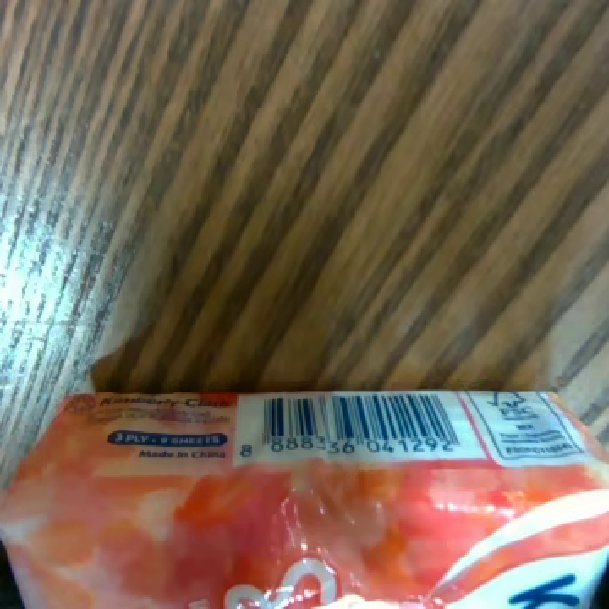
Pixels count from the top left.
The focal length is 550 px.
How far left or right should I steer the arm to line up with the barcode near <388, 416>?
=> 1.1 cm right
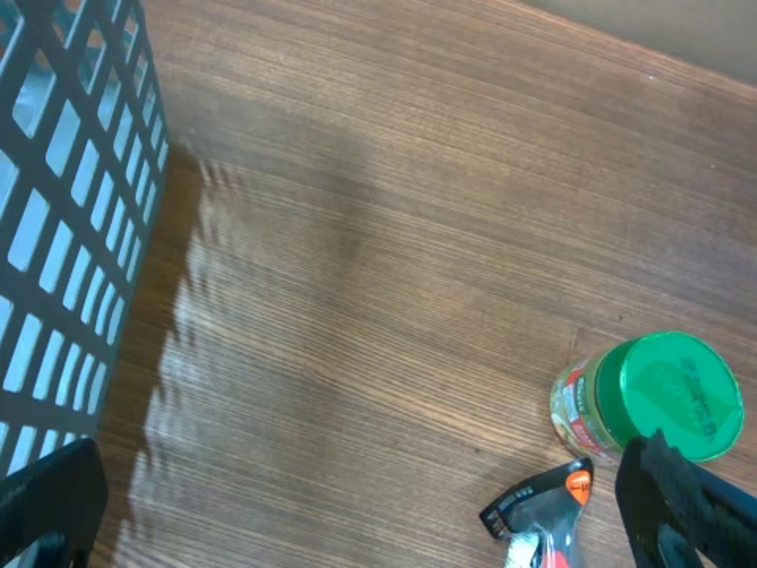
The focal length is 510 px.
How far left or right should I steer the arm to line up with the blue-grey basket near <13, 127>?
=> 10.3 cm left
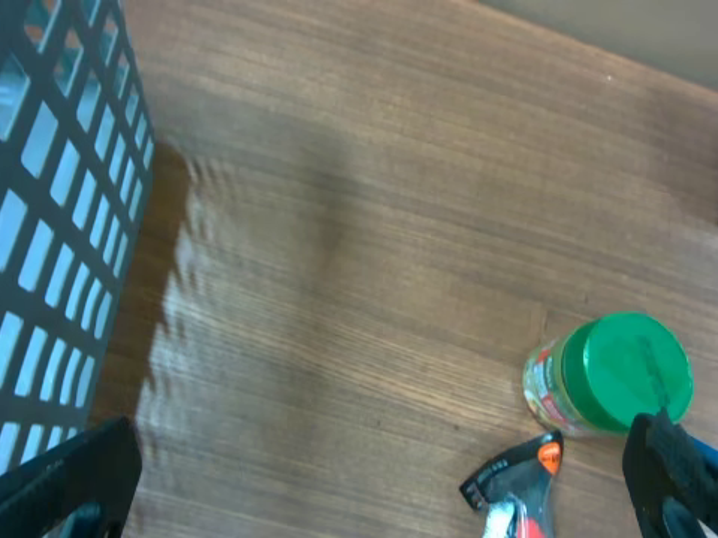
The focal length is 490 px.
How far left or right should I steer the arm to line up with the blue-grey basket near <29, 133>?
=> 12.3 cm left
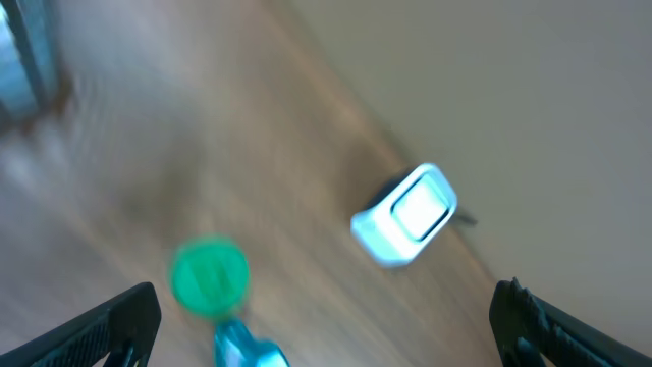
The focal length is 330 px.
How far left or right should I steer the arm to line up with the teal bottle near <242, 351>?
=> 7.3 cm left
